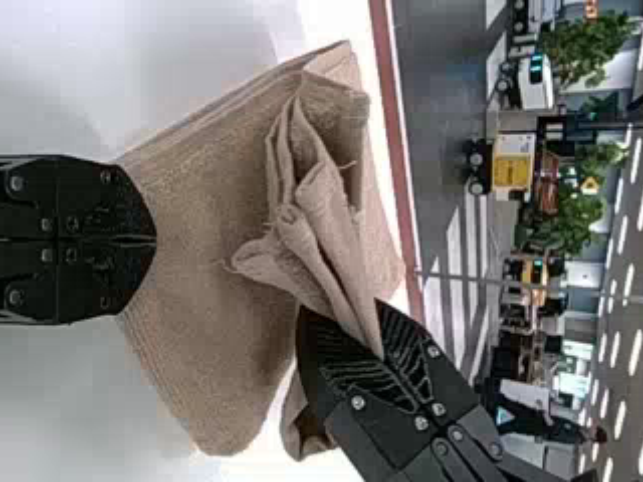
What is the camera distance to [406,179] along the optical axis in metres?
3.100

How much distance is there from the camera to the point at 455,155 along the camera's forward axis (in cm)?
418.3

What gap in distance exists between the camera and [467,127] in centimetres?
448.8

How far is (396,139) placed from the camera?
2892mm

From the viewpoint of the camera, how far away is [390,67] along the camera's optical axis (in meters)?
2.719

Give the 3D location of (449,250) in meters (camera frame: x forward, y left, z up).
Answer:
(4.283, -1.222, -0.086)

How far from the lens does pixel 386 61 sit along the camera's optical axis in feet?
8.738

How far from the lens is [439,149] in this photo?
12.333 feet

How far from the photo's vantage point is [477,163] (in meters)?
5.098

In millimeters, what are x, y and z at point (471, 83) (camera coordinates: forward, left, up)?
(4486, -1508, 1600)

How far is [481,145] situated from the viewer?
5.116 meters

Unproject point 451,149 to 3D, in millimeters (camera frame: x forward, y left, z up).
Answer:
(4031, -1171, 833)
